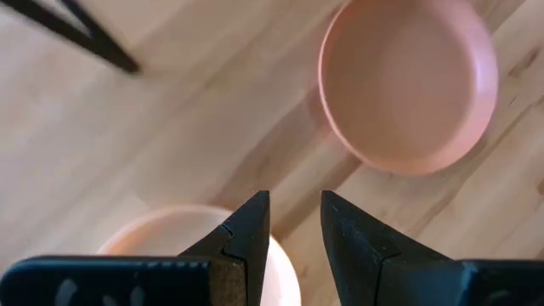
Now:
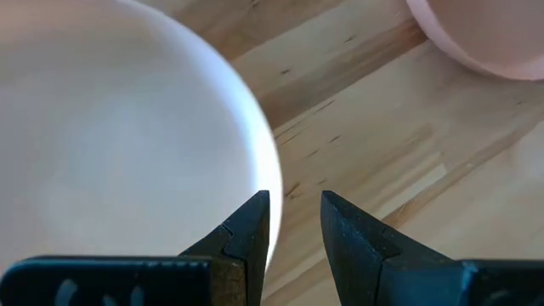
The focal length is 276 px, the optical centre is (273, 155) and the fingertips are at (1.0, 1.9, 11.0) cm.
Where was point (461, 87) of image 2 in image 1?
[396, 182]
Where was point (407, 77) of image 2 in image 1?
[360, 186]
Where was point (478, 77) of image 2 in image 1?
[401, 177]
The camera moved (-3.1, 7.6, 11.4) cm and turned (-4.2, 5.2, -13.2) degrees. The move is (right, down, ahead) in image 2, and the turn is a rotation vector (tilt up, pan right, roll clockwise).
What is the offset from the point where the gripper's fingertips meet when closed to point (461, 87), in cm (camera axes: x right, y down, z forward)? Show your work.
Same point in image 1: (396, 182)
Lens distortion: small
Without the rotation = (396, 182) rotated by (4.2, -5.2, 13.2) degrees = (360, 185)
Disparity in x = 360 - 461 = -101 px
Pixels from centre = 360 - 273 = 87 px
Depth = (focal length * move right - pixels from centre * move ahead) / disparity = (276 * (-3.1) - 87 * 11.4) / (-101) = (-855.6 - 991.8) / (-101) = -1847.4 / (-101) = 18.3 cm
Right of the camera = (x - centre x) * depth / focal length = (461 - 273) * 18.3 / 276 = 12.5 cm
Down from the camera = (y - centre y) * depth / focal length = (87 - 155) * 18.3 / 276 = -4.5 cm
From the fingertips = (right, down, depth) - fingertips = (12.5, -4.5, 18.3) - (1.0, 1.9, 11.0) = (11.5, -6.4, 7.3) cm
Would closing now pinch that exact spot? no
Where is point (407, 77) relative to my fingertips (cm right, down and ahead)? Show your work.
Same point in image 1: (360, 186)
Lens distortion: small
Without the rotation = (360, 186) rotated by (4.2, -5.2, 13.2) degrees = (326, 181)
Disparity in y = 181 - 77 = 104 px
Pixels from centre = 181 - 155 = 26 px
Depth = (focal length * move down - pixels from centre * move ahead) / disparity = (276 * 7.6 - 26 * 11.4) / 104 = (2097.6 - 296.4) / 104 = 1801.2 / 104 = 17.3 cm
Right of the camera = (x - centre x) * depth / focal length = (407 - 273) * 17.3 / 276 = 8.4 cm
Down from the camera = (y - centre y) * depth / focal length = (77 - 155) * 17.3 / 276 = -4.9 cm
From the fingertips = (right, down, depth) - fingertips = (8.4, -4.9, 17.3) - (1.0, 1.9, 11.0) = (7.4, -6.8, 6.3) cm
Would closing now pinch that exact spot? no
